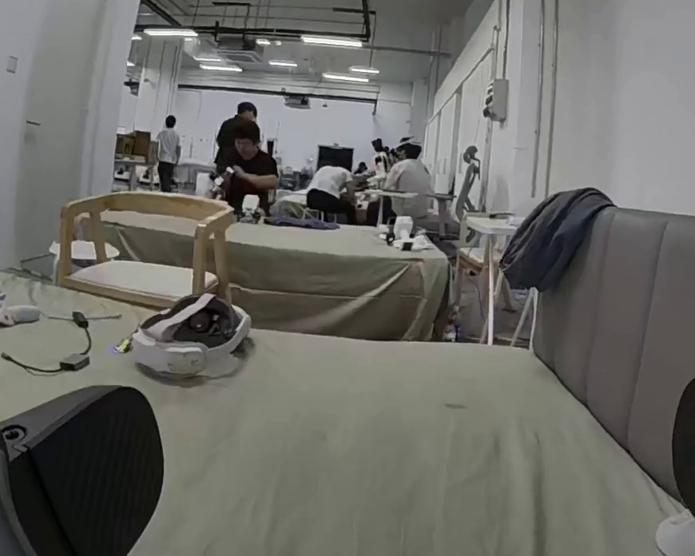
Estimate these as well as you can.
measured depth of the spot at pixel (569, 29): 3.155 meters
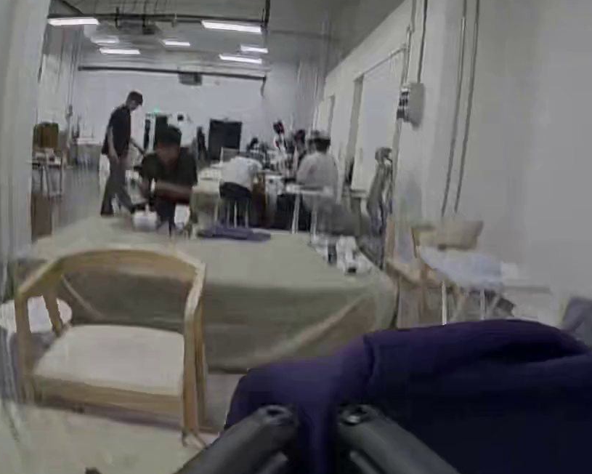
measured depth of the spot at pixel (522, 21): 2.939 meters
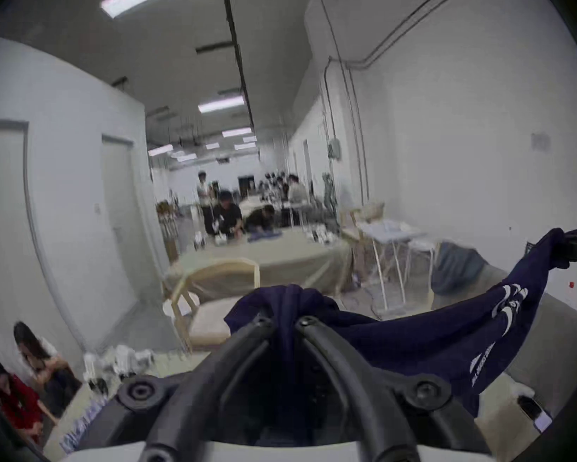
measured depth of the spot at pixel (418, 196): 2.532 meters
